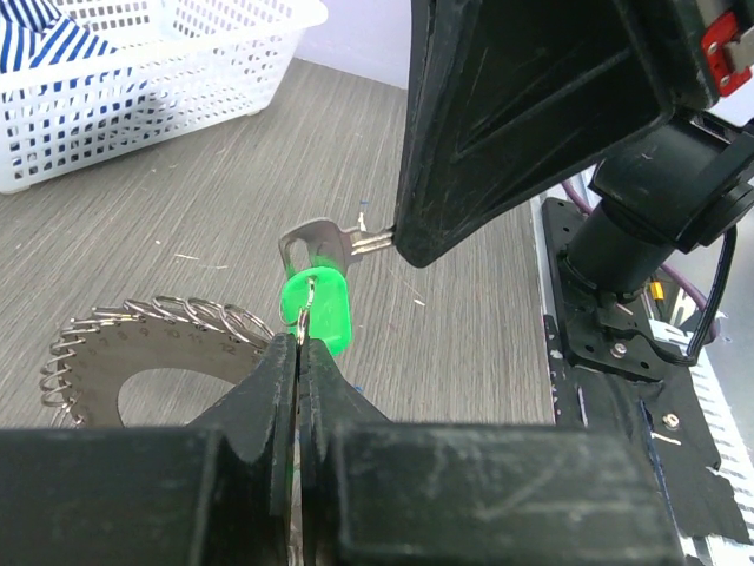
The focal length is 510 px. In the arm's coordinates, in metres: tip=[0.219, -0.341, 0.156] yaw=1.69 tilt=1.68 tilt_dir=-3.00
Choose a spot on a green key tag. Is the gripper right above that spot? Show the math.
Green key tag: pixel (328, 323)
Spot straight below the gripper: (259, 529)
Error right in the image ≈ 0.011 m
Error up in the image ≈ 0.014 m
Image right, in the arm's axes = (cos(yaw), sin(yaw)) = (cos(1.69), sin(1.69)) = (-0.119, 0.993)
Image up, in the arm's axes = (-sin(yaw), cos(yaw)) = (-0.993, -0.119)
Move = error right × image right + error up × image up = 0.011 × (-0.119, 0.993) + 0.014 × (-0.993, -0.119) = (-0.015, 0.009) m
Goal = tip + move = (0.219, -0.341) + (-0.015, 0.009) = (0.204, -0.332) m
Length of the move = √((-0.015)² + 0.009²) = 0.017 m
Lined up (within 0.02 m)? 0.017 < 0.02, so yes
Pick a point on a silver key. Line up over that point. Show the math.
Silver key: pixel (337, 247)
Spot straight below the gripper: (259, 529)
Error right in the image ≈ 0.011 m
Error up in the image ≈ 0.032 m
Image right, in the arm's axes = (cos(yaw), sin(yaw)) = (cos(1.69), sin(1.69)) = (-0.119, 0.993)
Image up, in the arm's axes = (-sin(yaw), cos(yaw)) = (-0.993, -0.119)
Move = error right × image right + error up × image up = 0.011 × (-0.119, 0.993) + 0.032 × (-0.993, -0.119) = (-0.033, 0.007) m
Goal = tip + move = (0.219, -0.341) + (-0.033, 0.007) = (0.186, -0.334) m
Length of the move = √((-0.033)² + 0.007²) = 0.034 m
Already lined up (within 0.02 m)? 0.034 ≥ 0.02, so no
